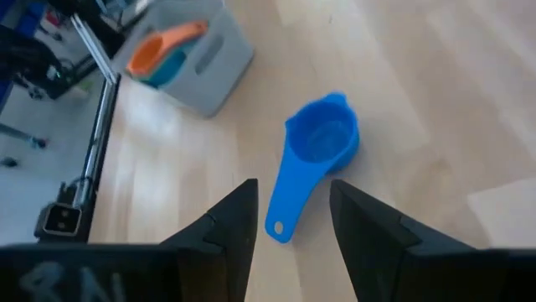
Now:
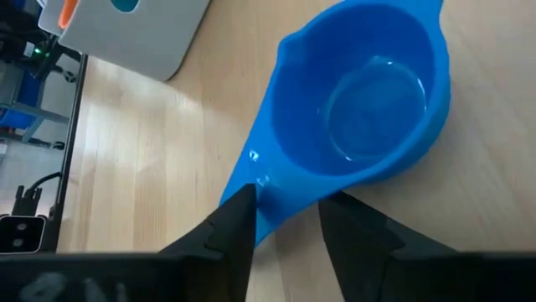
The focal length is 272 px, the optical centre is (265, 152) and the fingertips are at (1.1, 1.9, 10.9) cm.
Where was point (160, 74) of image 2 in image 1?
[206, 114]
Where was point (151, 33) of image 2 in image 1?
[208, 90]
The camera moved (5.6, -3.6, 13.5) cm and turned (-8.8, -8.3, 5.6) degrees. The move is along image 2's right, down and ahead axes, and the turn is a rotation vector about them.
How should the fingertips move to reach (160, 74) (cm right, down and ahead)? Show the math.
In image 1: (206, 114)
Lens distortion: small
With the camera's turn undone = (206, 114) rotated by (8.8, 8.3, -5.6) degrees = (240, 76)
Shift in x = 240 - 160 = 80 px
Pixels from centre = 240 - 265 = -25 px
Depth = (focal length * move right - pixels from centre * move ahead) / shift = (272 * 5.6 - (-25) * 13.5) / 80 = (1523.2 - (-337.5)) / 80 = 1860.7 / 80 = 23.3 cm
Right of the camera = (x - centre x) * depth / focal length = (160 - 265) * 23.3 / 272 = -9.0 cm
Down from the camera = (y - centre y) * depth / focal length = (74 - 152) * 23.3 / 272 = -6.7 cm
Offset = (right, down, depth) - fingertips = (-9.0, -6.7, 23.3) - (1.1, 1.9, 10.9) = (-10.1, -8.6, 12.4) cm
Would closing now pinch that exact spot? no
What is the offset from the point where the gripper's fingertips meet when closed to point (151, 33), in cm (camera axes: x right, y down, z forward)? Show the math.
In image 1: (208, 90)
Lens distortion: small
With the camera's turn undone = (208, 90) rotated by (8.8, 8.3, -5.6) degrees = (239, 50)
Shift in x = 239 - 151 = 88 px
Pixels from centre = 239 - 265 = -26 px
Depth = (focal length * move right - pixels from centre * move ahead) / shift = (272 * 5.6 - (-26) * 13.5) / 88 = (1523.2 - (-351)) / 88 = 1874.2 / 88 = 21.3 cm
Right of the camera = (x - centre x) * depth / focal length = (151 - 265) * 21.3 / 272 = -8.9 cm
Down from the camera = (y - centre y) * depth / focal length = (33 - 152) * 21.3 / 272 = -9.3 cm
Offset = (right, down, depth) - fingertips = (-8.9, -9.3, 21.3) - (1.1, 1.9, 10.9) = (-10.0, -11.2, 10.4) cm
Would closing now pinch that exact spot? no
